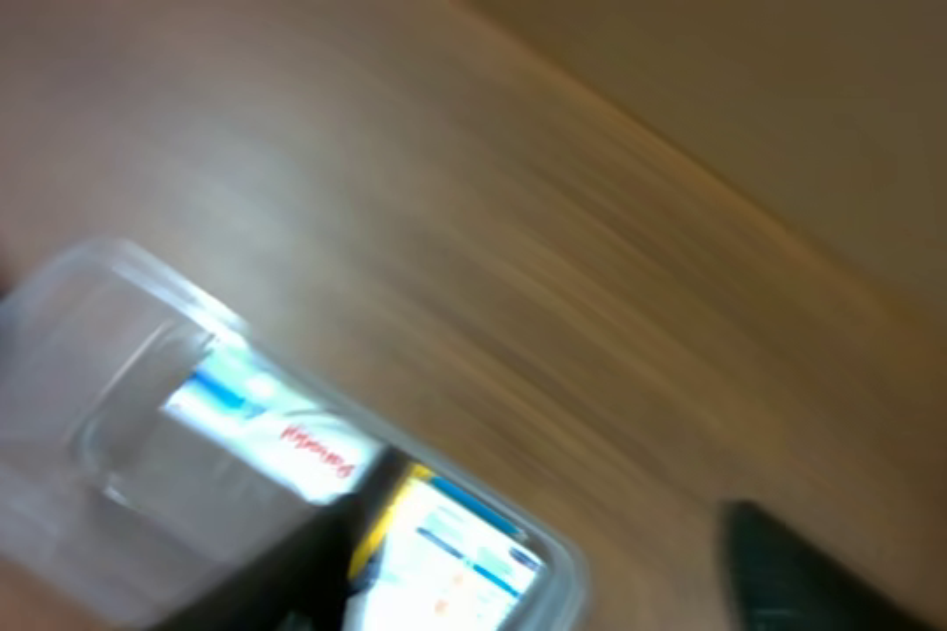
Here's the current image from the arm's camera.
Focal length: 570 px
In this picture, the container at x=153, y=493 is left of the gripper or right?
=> Left.
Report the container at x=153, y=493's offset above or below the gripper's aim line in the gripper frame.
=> Down by 17.3 cm.
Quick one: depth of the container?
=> 34.6 cm.
